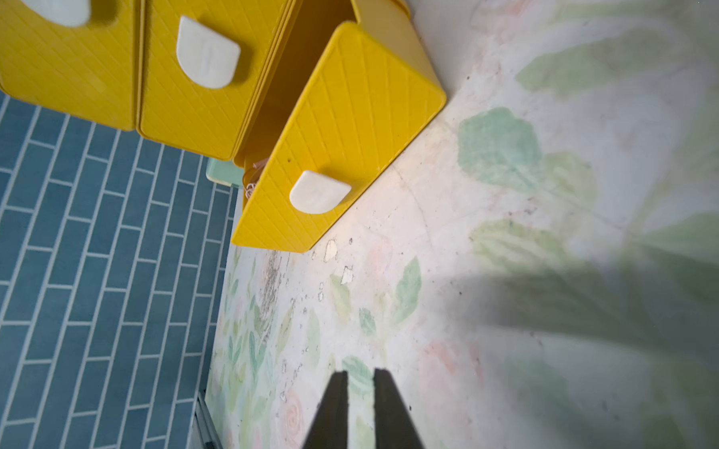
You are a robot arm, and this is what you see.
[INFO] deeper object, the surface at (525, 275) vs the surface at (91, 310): surface at (91, 310)
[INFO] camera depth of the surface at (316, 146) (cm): 16
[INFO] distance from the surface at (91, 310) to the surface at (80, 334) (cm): 4
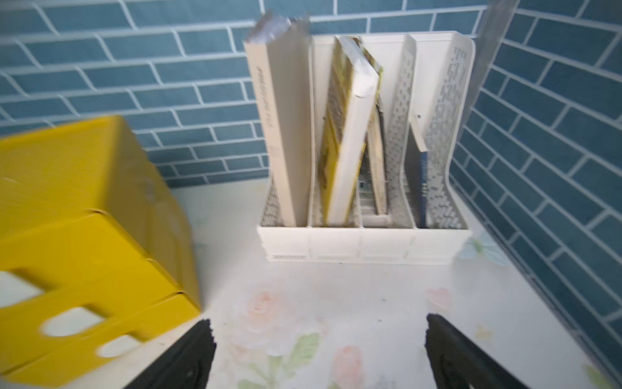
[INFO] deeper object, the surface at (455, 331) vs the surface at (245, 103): surface at (245, 103)
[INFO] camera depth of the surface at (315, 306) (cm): 36
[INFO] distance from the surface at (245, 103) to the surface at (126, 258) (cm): 38
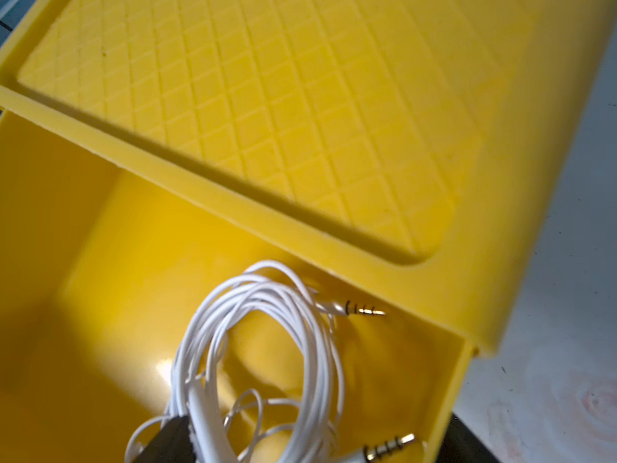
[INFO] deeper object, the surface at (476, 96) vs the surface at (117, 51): surface at (117, 51)
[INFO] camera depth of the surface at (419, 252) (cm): 7
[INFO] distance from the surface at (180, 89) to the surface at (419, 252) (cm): 8
